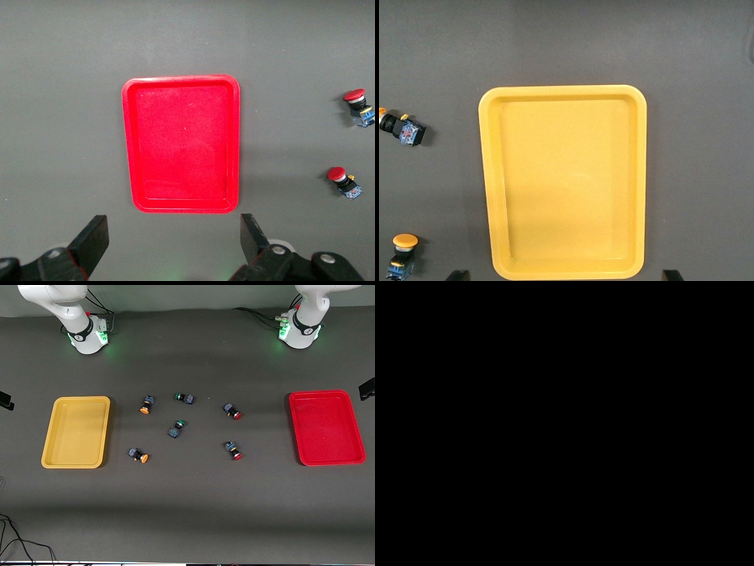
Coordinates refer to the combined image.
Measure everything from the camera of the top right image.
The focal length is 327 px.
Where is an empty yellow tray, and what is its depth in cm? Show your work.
Pixel: (562, 182)
Edge pixels: (562, 86), (565, 279)
Size in the image = √((565 - 562)² + (279 - 86)²) = 193 px
Real size ≈ 33.6 cm
Distance = focal length × real size / size in the image = 327 × 33.6 / 193 = 56.9 cm
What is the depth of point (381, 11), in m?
0.51
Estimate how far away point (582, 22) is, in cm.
51.2
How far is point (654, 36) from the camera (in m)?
0.51
